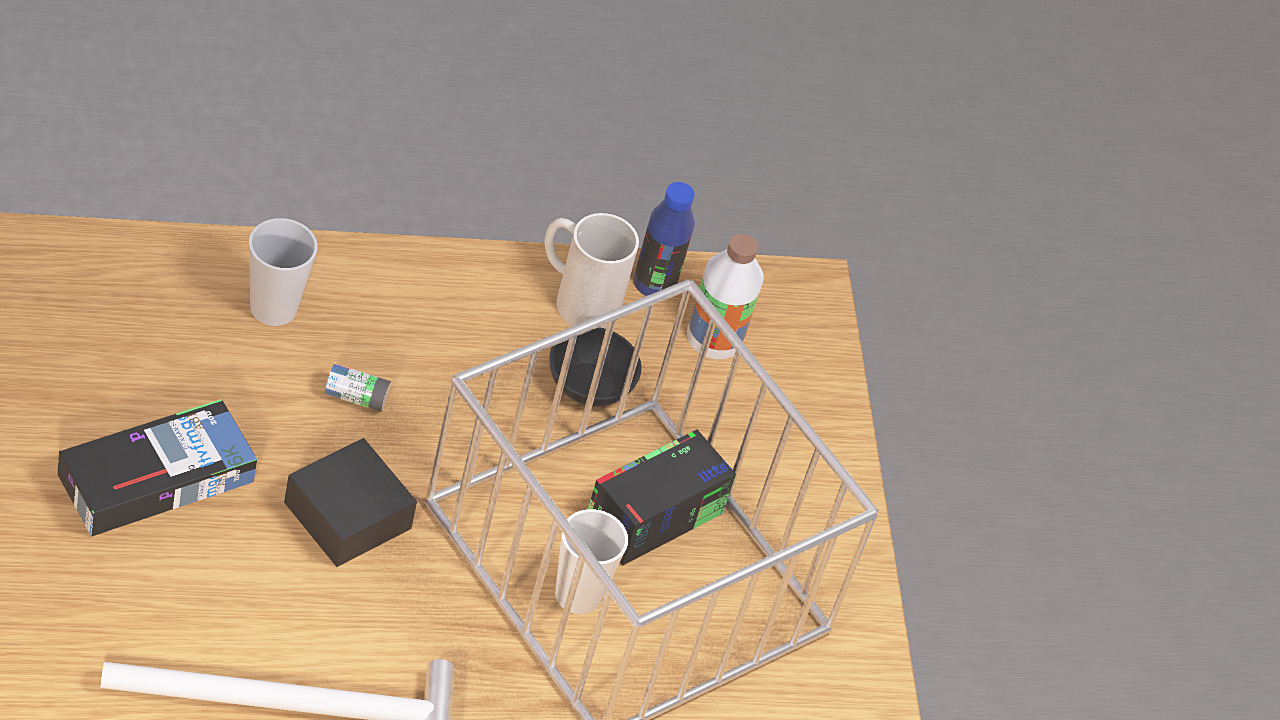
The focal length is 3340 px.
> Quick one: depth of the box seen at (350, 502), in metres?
3.29
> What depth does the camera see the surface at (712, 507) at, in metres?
3.40
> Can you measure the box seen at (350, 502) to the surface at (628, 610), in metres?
0.36
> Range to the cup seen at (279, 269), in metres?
3.39
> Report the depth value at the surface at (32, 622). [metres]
3.19
